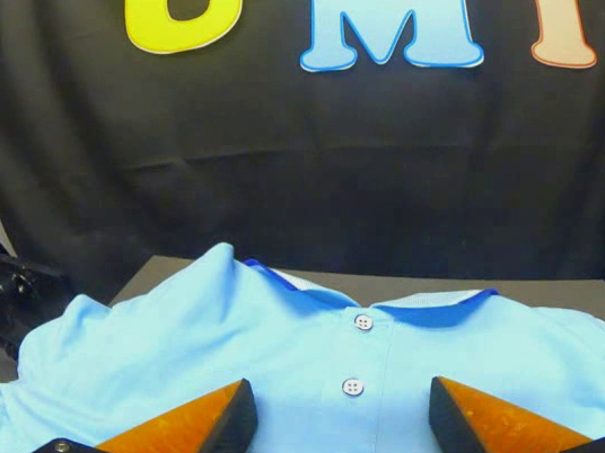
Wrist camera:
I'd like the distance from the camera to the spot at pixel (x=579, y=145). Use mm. 579
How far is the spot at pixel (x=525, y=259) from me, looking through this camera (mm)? 731
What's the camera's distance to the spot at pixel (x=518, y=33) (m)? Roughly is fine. 0.51
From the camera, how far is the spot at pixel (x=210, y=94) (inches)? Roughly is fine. 28
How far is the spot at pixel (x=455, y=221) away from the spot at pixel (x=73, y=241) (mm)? 941
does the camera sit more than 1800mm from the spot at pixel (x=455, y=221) No
